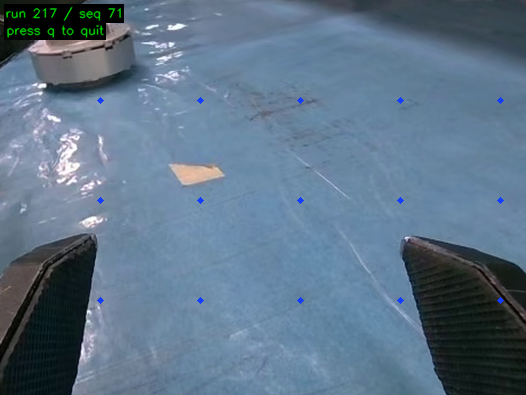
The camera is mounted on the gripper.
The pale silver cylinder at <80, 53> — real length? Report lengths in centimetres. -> About 8.4 cm
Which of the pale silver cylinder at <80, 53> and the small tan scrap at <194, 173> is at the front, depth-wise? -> The small tan scrap
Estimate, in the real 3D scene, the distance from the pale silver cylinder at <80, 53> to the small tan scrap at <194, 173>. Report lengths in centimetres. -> About 17.6 cm
